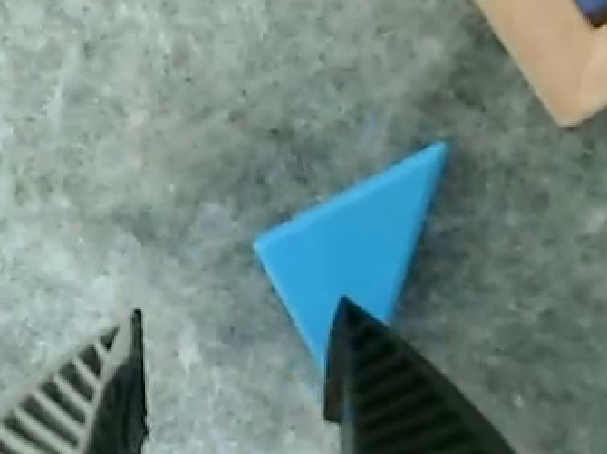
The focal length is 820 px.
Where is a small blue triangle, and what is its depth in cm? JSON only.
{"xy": [350, 245], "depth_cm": 13.1}
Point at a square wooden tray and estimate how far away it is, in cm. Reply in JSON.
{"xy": [580, 64], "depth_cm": 12.3}
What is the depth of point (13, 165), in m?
0.150
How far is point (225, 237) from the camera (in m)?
0.145
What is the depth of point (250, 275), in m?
0.145
